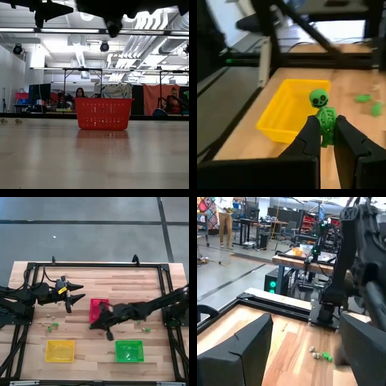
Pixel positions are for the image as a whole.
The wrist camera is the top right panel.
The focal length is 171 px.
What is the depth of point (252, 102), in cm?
44.5
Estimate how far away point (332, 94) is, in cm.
43.8
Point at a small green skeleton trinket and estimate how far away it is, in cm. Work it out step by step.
Pixel: (321, 107)
Edge pixels: (318, 89), (332, 145)
Span in the image = sqrt((332 - 318)^2 + (145 - 89)^2) = 58 px
Physical span: about 3.5 cm
Distance from the camera = focal length * physical span / span in the image = 171 * 3.5 / 58 = 10.3 cm
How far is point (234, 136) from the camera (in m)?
0.363
